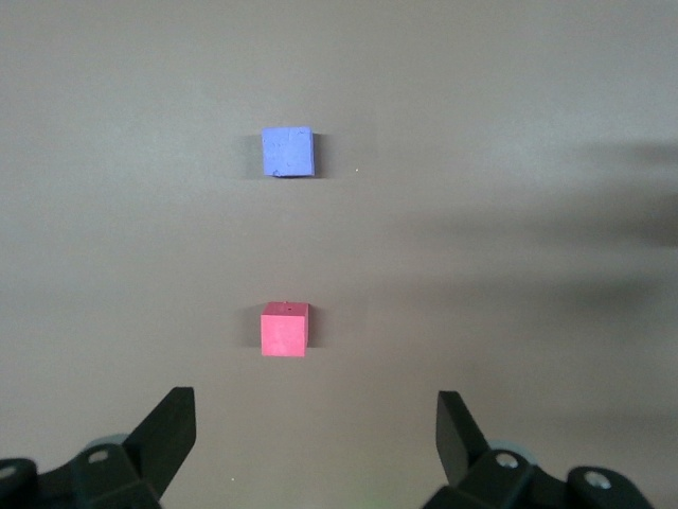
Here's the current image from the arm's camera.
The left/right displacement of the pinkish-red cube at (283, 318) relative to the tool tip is 70mm left.
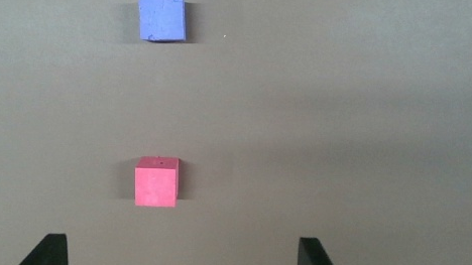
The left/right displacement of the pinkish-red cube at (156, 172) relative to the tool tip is 65mm left.
